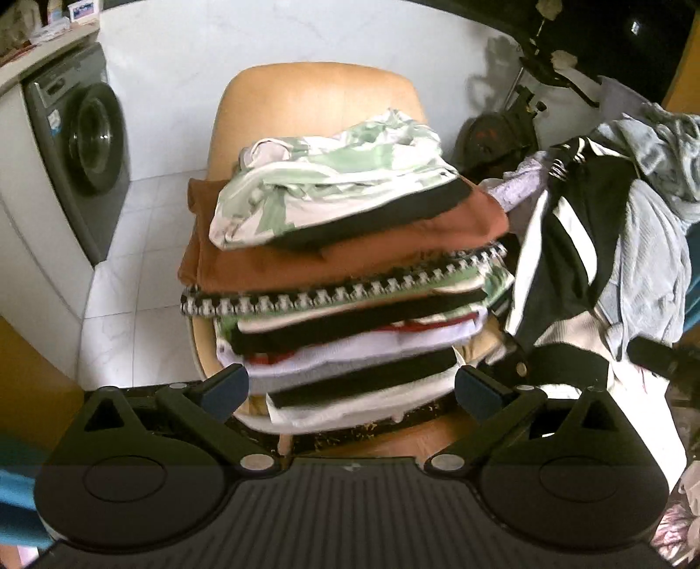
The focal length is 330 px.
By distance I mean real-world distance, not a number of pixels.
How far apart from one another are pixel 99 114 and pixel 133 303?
0.841 meters

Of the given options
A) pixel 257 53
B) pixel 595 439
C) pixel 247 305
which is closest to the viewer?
pixel 595 439

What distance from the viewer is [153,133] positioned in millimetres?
1274

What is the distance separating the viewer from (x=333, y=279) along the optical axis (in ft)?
1.247

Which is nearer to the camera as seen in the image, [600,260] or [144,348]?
[600,260]

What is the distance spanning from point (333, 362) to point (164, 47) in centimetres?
151.1

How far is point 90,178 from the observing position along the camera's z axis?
2.912ft

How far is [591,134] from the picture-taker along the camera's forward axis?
0.560 meters

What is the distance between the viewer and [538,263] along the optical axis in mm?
498

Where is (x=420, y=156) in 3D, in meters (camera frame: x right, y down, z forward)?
(0.086, -0.166, 0.384)

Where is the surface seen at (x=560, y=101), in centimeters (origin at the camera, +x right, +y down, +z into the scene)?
(112.2, -100.3, 127.3)

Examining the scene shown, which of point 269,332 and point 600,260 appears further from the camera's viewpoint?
point 600,260

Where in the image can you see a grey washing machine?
(83, 144)

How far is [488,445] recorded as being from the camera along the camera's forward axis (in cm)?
6.5

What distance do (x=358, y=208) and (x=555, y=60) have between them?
164.3 centimetres

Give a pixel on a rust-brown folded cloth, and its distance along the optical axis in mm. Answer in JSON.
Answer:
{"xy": [350, 258], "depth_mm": 379}

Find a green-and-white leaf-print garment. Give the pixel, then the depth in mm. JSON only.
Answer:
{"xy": [332, 179], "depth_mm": 354}

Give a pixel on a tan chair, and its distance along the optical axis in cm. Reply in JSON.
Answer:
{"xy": [315, 96], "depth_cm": 50.8}

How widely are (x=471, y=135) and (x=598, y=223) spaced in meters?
1.345

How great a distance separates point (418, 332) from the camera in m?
0.469

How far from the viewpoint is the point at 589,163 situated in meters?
0.525
